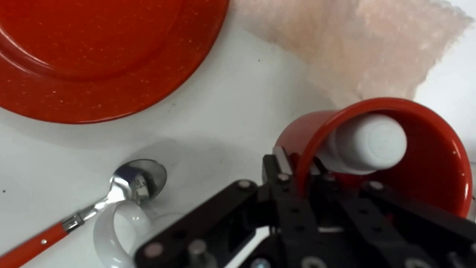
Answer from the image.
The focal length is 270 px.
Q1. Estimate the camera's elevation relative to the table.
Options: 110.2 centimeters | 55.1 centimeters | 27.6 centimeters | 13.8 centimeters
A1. 27.6 centimeters

